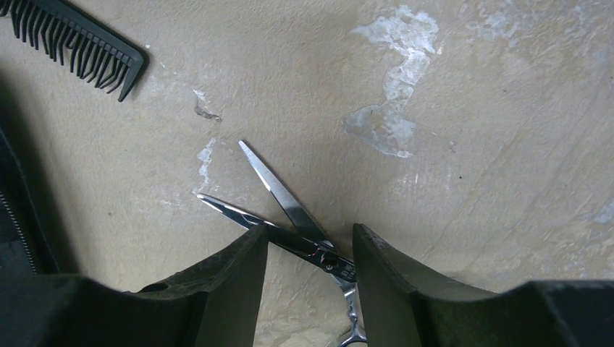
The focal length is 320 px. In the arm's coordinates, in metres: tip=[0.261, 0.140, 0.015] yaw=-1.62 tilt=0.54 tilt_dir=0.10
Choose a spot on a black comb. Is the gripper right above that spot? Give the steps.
Black comb: at (52, 24)
Spot straight below the gripper: (310, 228)
Offset right in the picture ≈ -0.107 m
Offset up in the picture ≈ 0.092 m
Picture right, in the arm's axes = (cos(yaw), sin(yaw)) = (cos(-1.62), sin(-1.62)) = (-0.049, -0.999)
Picture up, in the arm's axes = (-sin(yaw), cos(yaw)) = (0.999, -0.049)
Move = offset right * picture right + offset up * picture up = -0.107 * (-0.049, -0.999) + 0.092 * (0.999, -0.049) = (0.097, 0.102) m
Goal = tip + move = (0.261, 0.140) + (0.097, 0.102) = (0.358, 0.242) m
Distance to move = sqrt(0.097^2 + 0.102^2) = 0.141 m
Lined up (within 0.02 m)? 0.141 >= 0.02, so no
